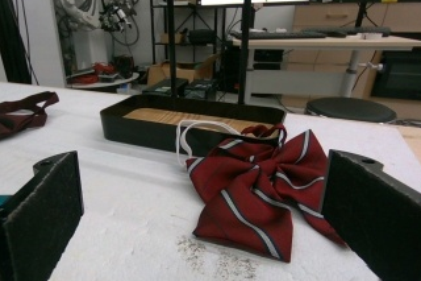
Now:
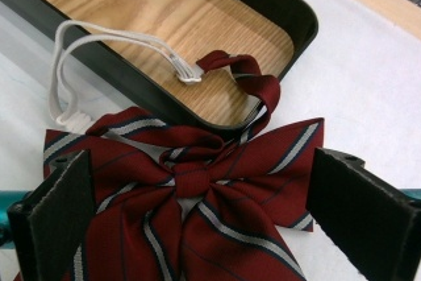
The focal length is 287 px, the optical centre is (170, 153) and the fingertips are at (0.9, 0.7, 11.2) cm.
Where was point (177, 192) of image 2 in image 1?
[263, 170]
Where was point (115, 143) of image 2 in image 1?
[221, 157]
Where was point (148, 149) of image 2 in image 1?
[239, 156]
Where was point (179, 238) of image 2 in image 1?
[275, 190]
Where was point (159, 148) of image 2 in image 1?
[244, 155]
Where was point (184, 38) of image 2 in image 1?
[228, 124]
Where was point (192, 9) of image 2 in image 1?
[222, 120]
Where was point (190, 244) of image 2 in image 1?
[282, 190]
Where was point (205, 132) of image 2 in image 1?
[262, 144]
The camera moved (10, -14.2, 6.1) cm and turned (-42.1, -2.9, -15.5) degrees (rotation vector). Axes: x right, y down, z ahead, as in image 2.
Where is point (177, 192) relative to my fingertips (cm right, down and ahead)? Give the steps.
Same point in image 1: (263, 170)
Lens distortion: small
Corrected for the turn = (263, 170) rotated by (42.1, 2.9, 15.5) degrees = (328, -37)
Shift in y = -37 - 192 = -229 px
Pixels from centre = -37 - 153 = -190 px
Depth = (focal length × move down - pixels from centre × move ahead) / shift = (287 × (-14.2) - (-190) × 6.1) / (-229) = (-4075.4 - (-1159)) / (-229) = -2916.4 / (-229) = 12.7 cm
Right of the camera = (x - centre x) × depth / focal length = (177 - 170) × 12.7 / 287 = 0.3 cm
Down from the camera = (y - centre y) × depth / focal length = (192 - 153) × 12.7 / 287 = 1.7 cm
Offset = (right, down, depth) - fingertips = (0.3, 1.7, 12.7) - (0.9, 0.7, 11.2) = (-0.6, 1.0, 1.5) cm
Between the fingers? maybe
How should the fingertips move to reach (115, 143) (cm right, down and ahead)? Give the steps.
Same point in image 1: (221, 157)
Lens distortion: small
Corrected for the turn = (221, 157) rotated by (42.1, 2.9, 15.5) degrees = (286, -73)
Shift in y = -73 - 143 = -216 px
Pixels from centre = -73 - 153 = -226 px
Depth = (focal length × move down - pixels from centre × move ahead) / shift = (287 × (-14.2) - (-226) × 6.1) / (-216) = (-4075.4 - (-1378.6)) / (-216) = -2696.8 / (-216) = 12.5 cm
Right of the camera = (x - centre x) × depth / focal length = (115 - 170) × 12.5 / 287 = -2.4 cm
Down from the camera = (y - centre y) × depth / focal length = (143 - 153) × 12.5 / 287 = -0.4 cm
Offset = (right, down, depth) - fingertips = (-2.4, -0.4, 12.5) - (0.9, 0.7, 11.2) = (-3.3, -1.1, 1.3) cm
Between the fingers? no
